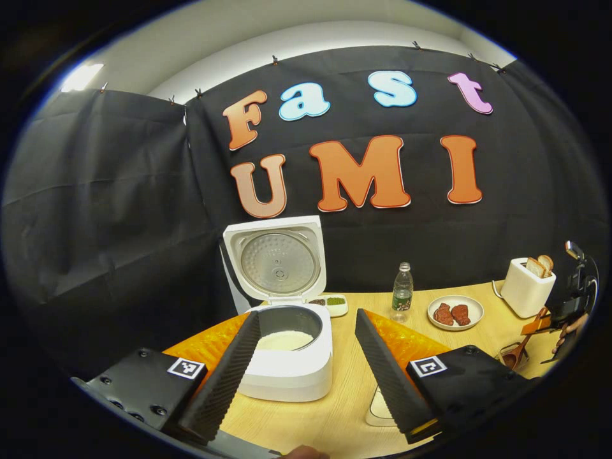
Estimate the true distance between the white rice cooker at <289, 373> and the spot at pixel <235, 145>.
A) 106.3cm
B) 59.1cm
A) 106.3cm
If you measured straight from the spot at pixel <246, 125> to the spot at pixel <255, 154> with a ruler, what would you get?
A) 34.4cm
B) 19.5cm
B) 19.5cm
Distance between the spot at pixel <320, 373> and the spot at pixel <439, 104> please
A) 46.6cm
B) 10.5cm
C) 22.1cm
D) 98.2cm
D) 98.2cm
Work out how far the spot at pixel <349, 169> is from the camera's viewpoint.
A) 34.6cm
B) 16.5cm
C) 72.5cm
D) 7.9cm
C) 72.5cm
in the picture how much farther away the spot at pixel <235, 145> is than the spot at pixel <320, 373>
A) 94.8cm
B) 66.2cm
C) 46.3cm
B) 66.2cm
